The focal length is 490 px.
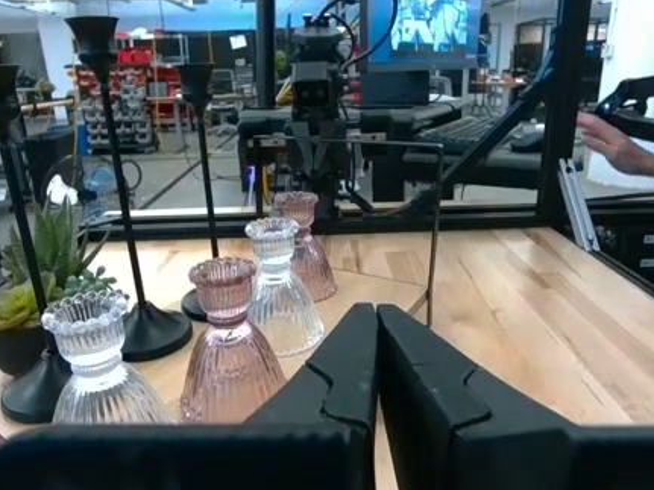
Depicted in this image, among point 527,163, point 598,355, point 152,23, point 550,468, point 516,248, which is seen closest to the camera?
point 550,468

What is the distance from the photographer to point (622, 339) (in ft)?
1.29

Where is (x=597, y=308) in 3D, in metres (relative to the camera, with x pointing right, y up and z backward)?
(0.240, -0.057, -0.434)

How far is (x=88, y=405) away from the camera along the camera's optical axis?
0.809 ft

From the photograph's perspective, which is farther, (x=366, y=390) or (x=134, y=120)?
(x=134, y=120)

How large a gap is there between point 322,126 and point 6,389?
1.276 feet

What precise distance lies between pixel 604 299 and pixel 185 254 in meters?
0.45

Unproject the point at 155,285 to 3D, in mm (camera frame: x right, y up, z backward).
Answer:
(-180, -43, -516)

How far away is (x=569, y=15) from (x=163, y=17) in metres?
3.26

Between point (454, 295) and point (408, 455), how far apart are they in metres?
0.41

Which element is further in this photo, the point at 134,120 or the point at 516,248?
the point at 134,120

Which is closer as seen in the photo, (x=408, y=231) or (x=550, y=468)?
(x=550, y=468)

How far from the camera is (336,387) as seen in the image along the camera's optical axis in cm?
6.8

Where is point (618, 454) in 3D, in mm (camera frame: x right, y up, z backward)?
(21, -15, -35)

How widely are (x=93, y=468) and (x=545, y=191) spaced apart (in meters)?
0.75

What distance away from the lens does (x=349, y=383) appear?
69mm

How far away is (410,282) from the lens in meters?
0.50

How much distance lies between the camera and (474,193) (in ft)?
2.53

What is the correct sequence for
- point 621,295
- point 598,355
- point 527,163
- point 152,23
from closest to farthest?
point 598,355, point 621,295, point 527,163, point 152,23

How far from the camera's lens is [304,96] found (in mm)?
550

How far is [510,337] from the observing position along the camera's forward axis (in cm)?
40.2

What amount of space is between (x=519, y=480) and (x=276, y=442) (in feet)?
0.07

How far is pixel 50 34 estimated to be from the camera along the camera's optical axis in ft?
10.49
